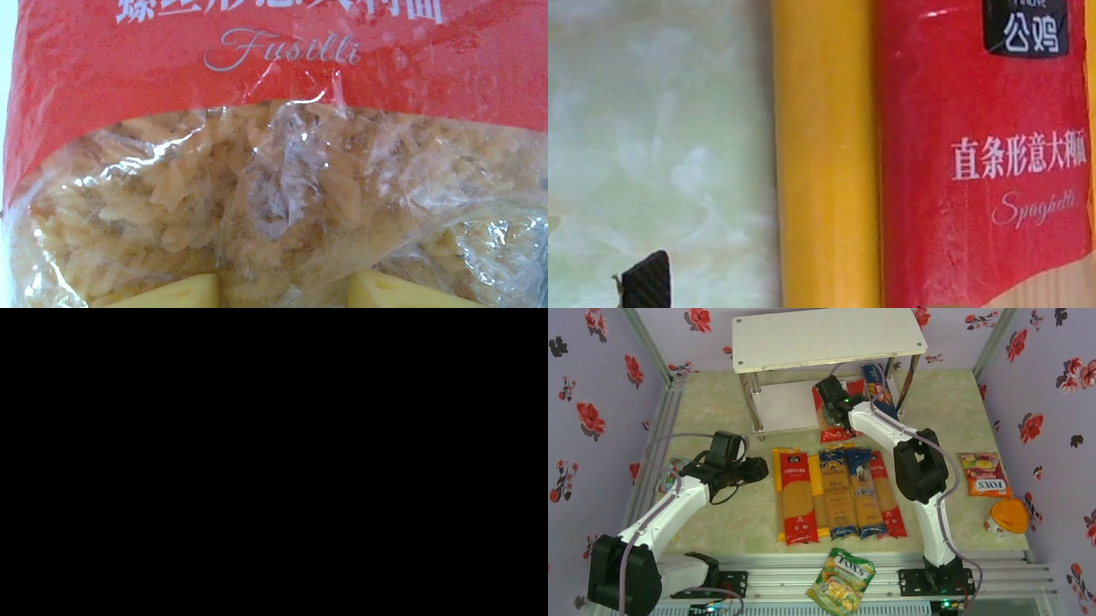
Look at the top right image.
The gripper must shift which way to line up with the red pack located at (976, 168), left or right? right
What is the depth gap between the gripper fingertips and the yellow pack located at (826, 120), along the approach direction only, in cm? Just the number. 9.0
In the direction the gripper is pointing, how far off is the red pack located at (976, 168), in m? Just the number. 0.074
